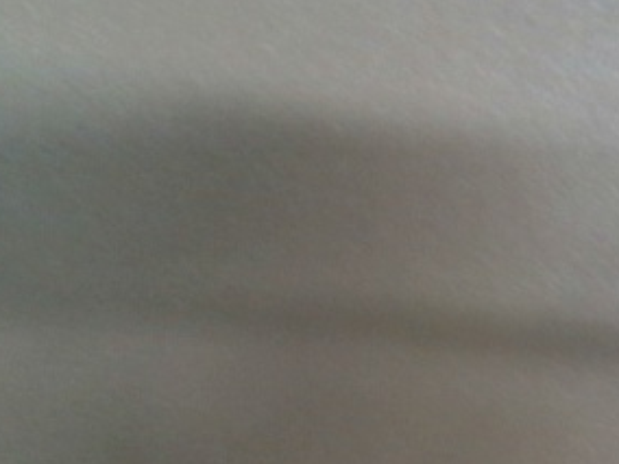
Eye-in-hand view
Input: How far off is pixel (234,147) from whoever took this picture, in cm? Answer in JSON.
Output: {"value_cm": 14.2}
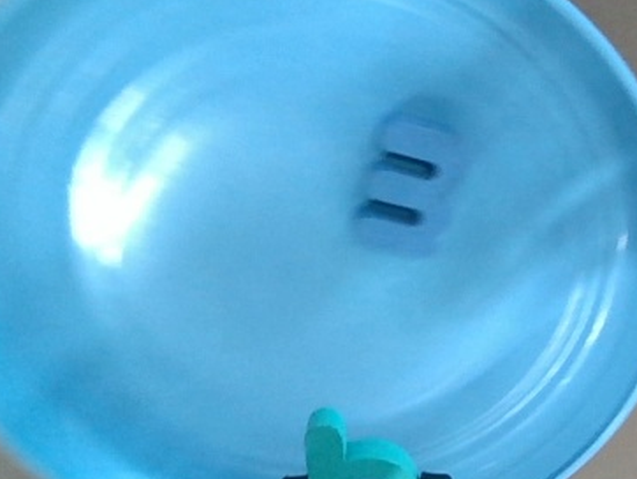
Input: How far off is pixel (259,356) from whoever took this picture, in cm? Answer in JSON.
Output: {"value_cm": 21.1}
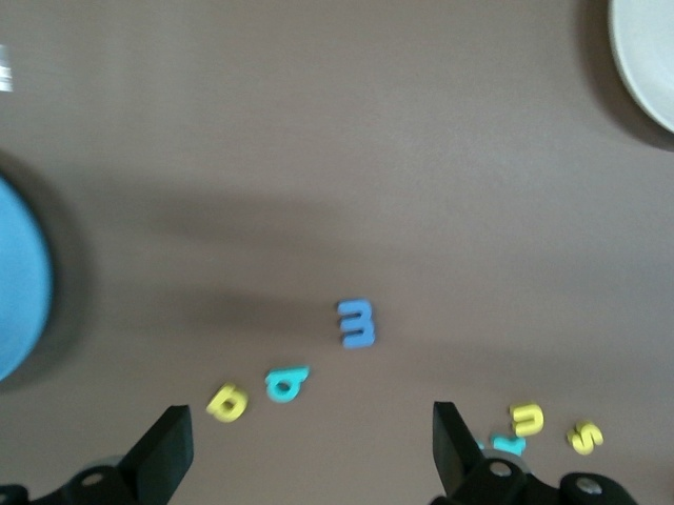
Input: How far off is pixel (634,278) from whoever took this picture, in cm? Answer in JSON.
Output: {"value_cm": 31.6}
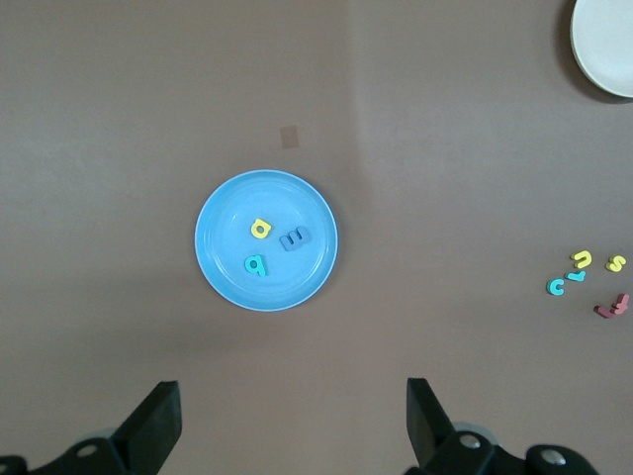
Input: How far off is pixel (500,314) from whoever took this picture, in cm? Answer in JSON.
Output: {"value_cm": 58.3}
